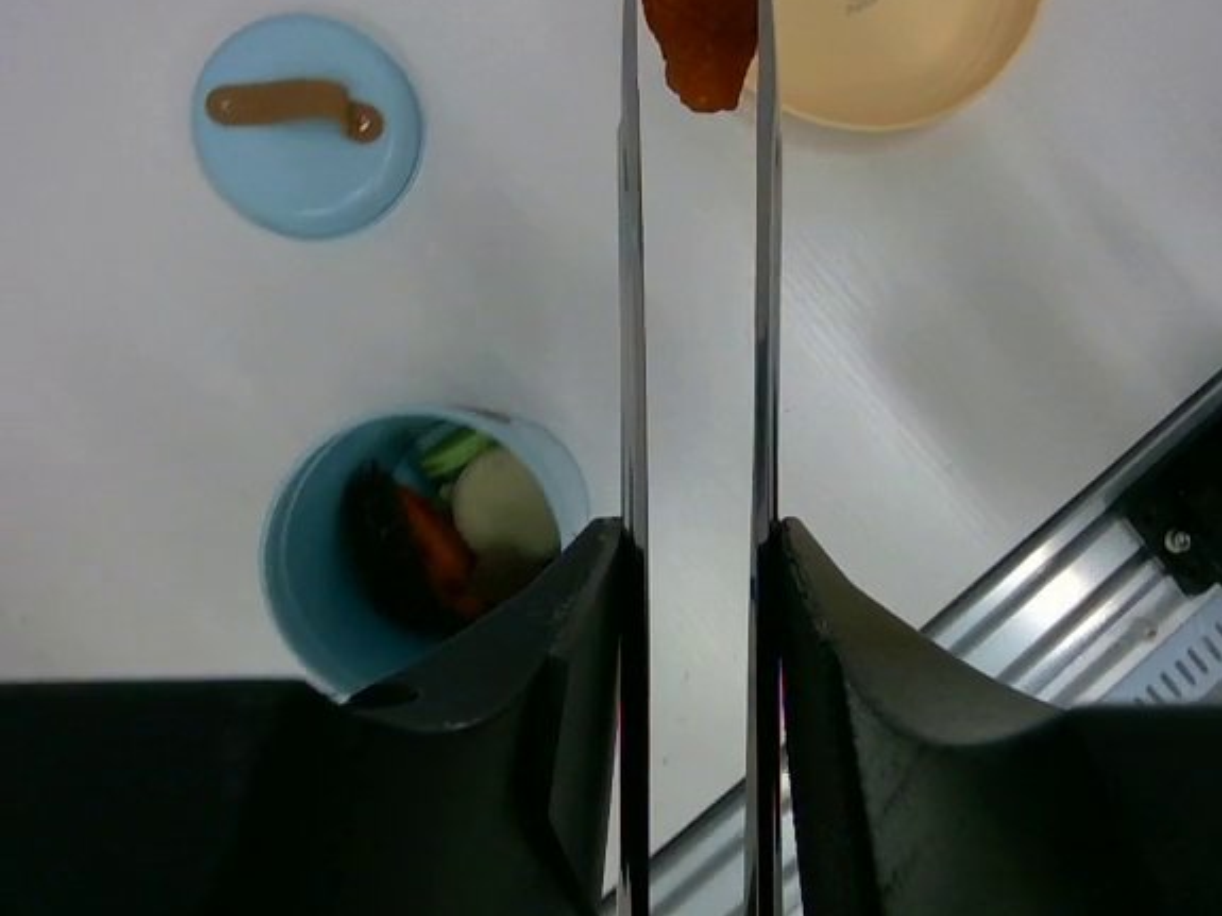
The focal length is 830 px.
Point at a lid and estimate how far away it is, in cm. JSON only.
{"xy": [304, 111], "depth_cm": 39.3}
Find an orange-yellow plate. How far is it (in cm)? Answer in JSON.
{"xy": [904, 15], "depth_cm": 45.0}
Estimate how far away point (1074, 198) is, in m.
0.462
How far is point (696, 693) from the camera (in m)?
0.445
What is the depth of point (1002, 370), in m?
0.459
